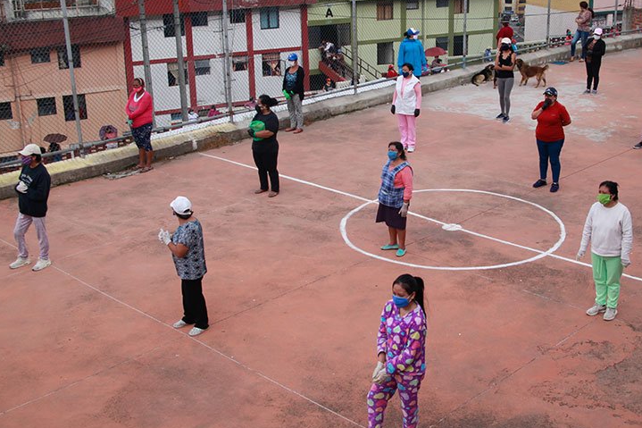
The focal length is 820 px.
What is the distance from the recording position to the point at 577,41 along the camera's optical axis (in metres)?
23.6

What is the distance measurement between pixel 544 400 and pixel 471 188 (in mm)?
6471

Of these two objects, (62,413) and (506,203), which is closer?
(62,413)

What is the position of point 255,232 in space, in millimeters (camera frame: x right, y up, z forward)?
(-977, -281, 12652)

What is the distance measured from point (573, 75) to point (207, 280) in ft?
48.4

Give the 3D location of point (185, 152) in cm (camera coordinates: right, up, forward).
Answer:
(-270, 124, 1678)

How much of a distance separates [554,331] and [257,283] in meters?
3.90

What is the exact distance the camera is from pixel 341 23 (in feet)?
156

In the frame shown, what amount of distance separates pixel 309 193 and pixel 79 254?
3956mm

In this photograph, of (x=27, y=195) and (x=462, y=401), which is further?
(x=27, y=195)

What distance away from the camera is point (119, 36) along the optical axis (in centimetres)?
3027

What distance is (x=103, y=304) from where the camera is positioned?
10.7 m

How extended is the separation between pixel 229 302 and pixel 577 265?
4657mm

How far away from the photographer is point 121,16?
27.2 metres

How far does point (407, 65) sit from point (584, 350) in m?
7.58

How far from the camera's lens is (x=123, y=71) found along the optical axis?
3218 centimetres

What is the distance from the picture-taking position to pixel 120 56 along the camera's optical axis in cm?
3152

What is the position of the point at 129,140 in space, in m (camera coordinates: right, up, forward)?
(-3.84, 1.49, 17.02)

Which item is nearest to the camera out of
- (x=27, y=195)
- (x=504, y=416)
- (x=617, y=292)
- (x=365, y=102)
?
(x=504, y=416)

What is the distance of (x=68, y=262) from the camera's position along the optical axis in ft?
39.3

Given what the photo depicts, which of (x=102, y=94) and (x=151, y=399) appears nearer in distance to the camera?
(x=151, y=399)

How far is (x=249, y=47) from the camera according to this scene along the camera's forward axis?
37053 mm

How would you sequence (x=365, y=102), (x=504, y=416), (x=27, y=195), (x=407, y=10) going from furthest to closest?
1. (x=407, y=10)
2. (x=365, y=102)
3. (x=27, y=195)
4. (x=504, y=416)
